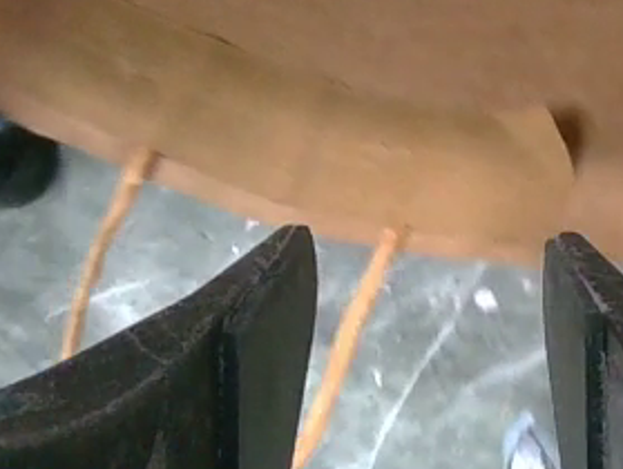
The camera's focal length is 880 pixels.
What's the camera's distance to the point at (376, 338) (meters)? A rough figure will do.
0.32 m

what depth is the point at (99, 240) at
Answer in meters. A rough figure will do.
0.33 m

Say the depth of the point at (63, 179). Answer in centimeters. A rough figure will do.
35 cm

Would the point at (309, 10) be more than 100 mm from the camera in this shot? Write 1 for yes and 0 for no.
1

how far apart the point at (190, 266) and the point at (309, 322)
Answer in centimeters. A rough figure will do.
19 cm

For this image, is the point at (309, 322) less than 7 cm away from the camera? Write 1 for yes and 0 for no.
0

